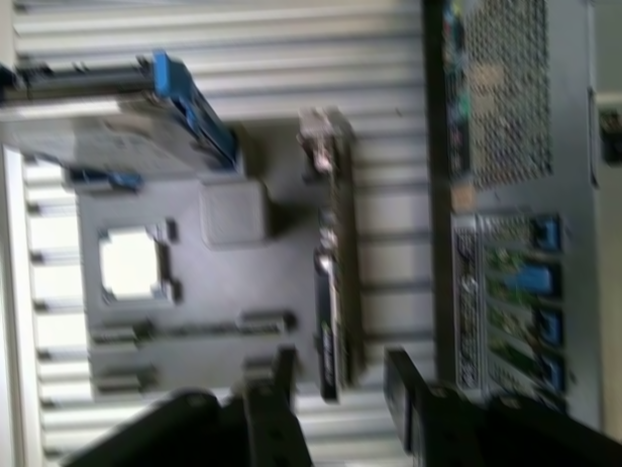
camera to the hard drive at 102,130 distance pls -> 7.4 in.
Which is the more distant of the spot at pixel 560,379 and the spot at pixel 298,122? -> The spot at pixel 298,122.
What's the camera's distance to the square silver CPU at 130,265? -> 11.7 in.
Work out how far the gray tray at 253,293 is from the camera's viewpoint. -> 12.3 in.
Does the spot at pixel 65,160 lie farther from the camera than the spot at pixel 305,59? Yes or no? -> No.
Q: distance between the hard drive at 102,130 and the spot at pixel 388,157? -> 8.1 in.
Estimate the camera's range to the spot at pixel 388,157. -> 12.4 in.
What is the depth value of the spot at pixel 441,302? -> 11.8 in.
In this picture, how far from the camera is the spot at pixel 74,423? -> 12.7 in.
